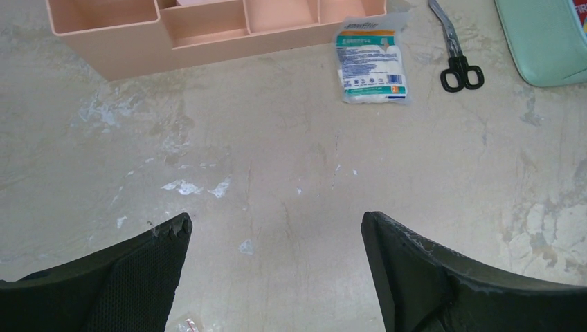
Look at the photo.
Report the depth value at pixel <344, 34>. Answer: 36.0 cm.
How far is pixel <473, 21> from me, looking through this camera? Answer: 41.3 cm.
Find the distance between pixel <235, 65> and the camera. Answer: 34.9 cm.
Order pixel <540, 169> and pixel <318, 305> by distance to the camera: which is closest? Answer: Pixel <318, 305>.
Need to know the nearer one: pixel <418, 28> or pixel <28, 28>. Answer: Pixel <28, 28>.
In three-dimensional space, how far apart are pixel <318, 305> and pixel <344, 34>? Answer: 31.7 cm.
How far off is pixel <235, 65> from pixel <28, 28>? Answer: 22.0 cm.
